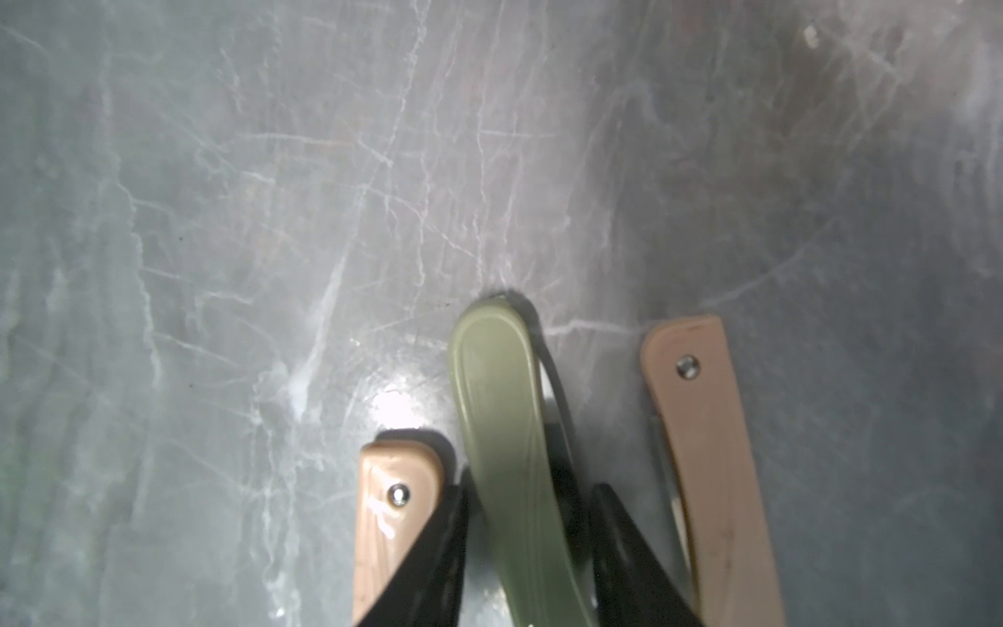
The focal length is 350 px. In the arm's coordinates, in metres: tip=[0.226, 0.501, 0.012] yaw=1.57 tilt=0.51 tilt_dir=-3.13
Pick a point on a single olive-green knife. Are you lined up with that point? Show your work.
Single olive-green knife: pixel (505, 433)
Where the gripper would land: (519, 505)
Gap right in the image ≈ -0.004 m
Gap up in the image ≈ 0.021 m
Image right, in the arm's axes = (cos(yaw), sin(yaw)) = (cos(1.57), sin(1.57)) = (0.001, 1.000)
Image up, in the arm's axes = (-sin(yaw), cos(yaw)) = (-1.000, 0.001)
Move = gap right × image right + gap up × image up = -0.004 × (0.001, 1.000) + 0.021 × (-1.000, 0.001) = (-0.021, -0.004) m
Goal = tip + move = (0.226, 0.501) + (-0.021, -0.004) = (0.205, 0.497) m
Distance to move = √((-0.021)² + (-0.004)²) = 0.021 m
Lined up (within 0.02 m)? 0.021 ≥ 0.02, so no
